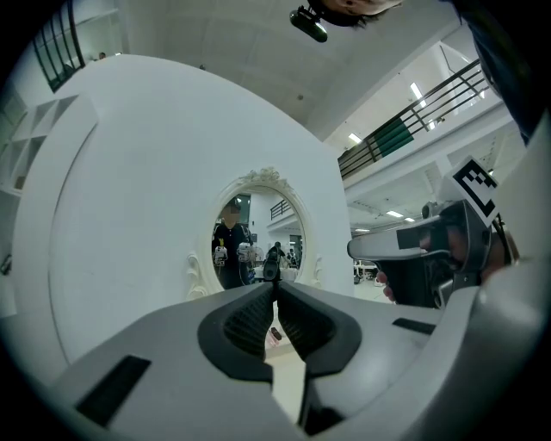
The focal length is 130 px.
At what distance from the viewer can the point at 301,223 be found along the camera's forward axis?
72.5 cm

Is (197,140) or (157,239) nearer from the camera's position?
(157,239)

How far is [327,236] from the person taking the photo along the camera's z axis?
777mm

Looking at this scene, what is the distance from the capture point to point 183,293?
0.406 metres

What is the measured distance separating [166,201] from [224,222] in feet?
0.885

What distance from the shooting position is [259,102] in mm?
819

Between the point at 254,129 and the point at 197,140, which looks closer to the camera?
the point at 197,140

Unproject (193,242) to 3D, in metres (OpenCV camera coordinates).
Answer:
(-0.324, 0.100, 0.466)

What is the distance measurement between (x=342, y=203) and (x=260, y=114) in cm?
90.1

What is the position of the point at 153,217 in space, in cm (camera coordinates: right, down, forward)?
(-50.0, 0.0, 42.4)

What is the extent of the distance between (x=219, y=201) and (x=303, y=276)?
553mm

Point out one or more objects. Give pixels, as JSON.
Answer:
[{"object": "small tube", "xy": [276, 333]}]

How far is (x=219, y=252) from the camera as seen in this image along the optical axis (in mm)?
538

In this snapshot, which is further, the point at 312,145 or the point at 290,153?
the point at 312,145

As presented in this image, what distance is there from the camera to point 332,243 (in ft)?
2.582

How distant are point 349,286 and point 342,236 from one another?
375 mm

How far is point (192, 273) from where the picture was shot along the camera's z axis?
0.431 meters

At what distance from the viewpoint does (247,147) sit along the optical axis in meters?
0.666
